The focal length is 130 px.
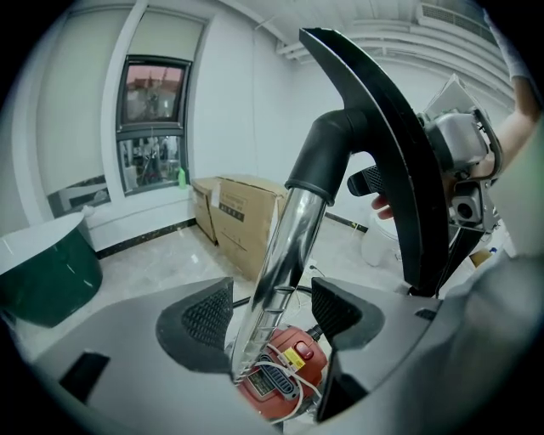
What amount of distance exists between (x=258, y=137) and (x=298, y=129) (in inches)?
27.51

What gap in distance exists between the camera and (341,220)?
182.6 cm

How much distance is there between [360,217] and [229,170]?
1882 mm

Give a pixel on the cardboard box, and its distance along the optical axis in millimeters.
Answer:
(251, 225), 616 millimeters

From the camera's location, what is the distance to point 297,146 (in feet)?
6.163

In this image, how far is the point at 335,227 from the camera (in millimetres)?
1710

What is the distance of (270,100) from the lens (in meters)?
1.447

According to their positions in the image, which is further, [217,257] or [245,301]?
[217,257]

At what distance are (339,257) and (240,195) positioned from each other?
1.109 m

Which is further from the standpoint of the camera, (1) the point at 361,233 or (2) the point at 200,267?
(1) the point at 361,233

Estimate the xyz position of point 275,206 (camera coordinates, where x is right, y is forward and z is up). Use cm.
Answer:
(0.7, 55.0, 4.3)

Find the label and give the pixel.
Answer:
(231, 205)

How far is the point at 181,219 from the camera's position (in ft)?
4.006

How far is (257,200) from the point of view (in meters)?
0.581

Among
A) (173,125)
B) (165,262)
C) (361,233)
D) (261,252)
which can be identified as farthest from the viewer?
(361,233)

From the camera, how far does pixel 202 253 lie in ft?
3.311

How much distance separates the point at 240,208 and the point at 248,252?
10.22 inches

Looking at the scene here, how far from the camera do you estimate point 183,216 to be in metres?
1.227

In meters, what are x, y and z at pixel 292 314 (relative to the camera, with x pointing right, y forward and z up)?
(0.111, 0.653, -0.592)

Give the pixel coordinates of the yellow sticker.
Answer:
(295, 359)
